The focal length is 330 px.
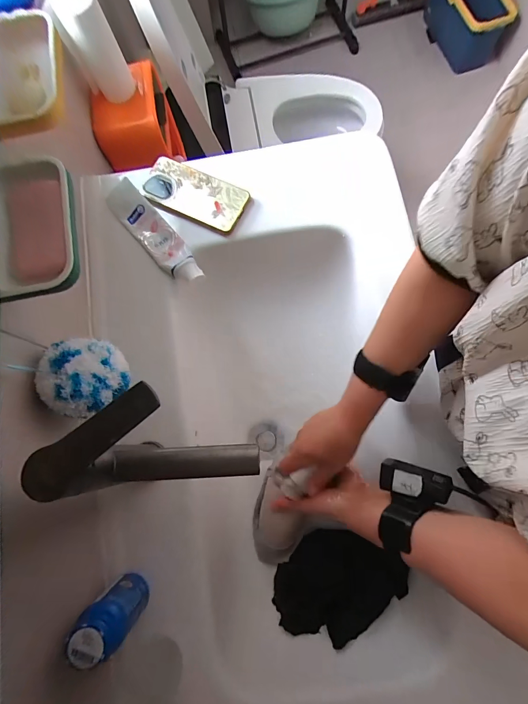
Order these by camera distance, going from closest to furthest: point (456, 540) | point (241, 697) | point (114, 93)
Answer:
1. point (456, 540)
2. point (241, 697)
3. point (114, 93)

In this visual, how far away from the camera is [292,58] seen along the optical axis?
1672 millimetres

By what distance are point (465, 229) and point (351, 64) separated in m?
2.000

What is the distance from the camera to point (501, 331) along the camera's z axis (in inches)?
9.13

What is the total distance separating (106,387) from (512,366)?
1.222ft

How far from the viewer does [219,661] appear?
389 millimetres

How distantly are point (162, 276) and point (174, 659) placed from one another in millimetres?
493

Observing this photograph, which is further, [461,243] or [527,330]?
[461,243]

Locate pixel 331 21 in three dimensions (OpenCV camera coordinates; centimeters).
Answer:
(31.7, -152.1, 163.4)

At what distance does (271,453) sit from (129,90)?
690 millimetres

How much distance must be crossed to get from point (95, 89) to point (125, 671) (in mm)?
861

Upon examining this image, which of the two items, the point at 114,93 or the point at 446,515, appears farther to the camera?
the point at 114,93

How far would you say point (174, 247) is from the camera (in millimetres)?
509

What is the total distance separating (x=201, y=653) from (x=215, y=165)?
2.259ft

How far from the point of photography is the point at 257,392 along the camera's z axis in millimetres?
566

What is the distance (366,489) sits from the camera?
400mm

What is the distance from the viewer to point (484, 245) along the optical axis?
0.806 feet

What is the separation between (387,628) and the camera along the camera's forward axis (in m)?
0.408

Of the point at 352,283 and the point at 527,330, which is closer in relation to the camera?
the point at 527,330

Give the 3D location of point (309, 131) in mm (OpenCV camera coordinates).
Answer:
(170, -801, 1267)

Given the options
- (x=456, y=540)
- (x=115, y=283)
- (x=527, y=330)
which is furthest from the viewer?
(x=115, y=283)

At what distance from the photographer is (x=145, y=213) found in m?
0.521

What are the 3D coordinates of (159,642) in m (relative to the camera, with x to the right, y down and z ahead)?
(-0.124, 0.346, 0.382)
